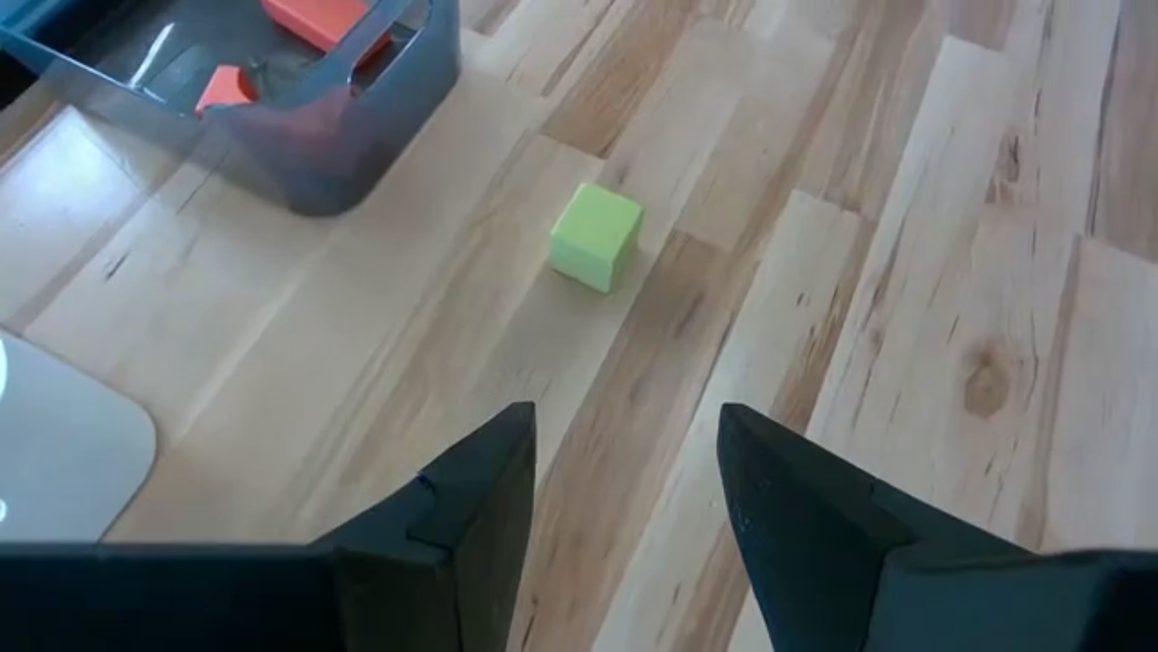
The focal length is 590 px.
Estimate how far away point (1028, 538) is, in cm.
22.6
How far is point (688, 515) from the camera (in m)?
0.224
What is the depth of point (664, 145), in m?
0.290
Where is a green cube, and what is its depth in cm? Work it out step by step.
Pixel: (596, 234)
Edge pixels: (573, 278), (612, 192)
Size in the image = √((612 − 573)² + (278 − 192)²) = 94 px
Actual size ≈ 4.0 cm
Depth = focal length × actual size / size in the image = 590 × 4.0 / 94 = 25.1 cm
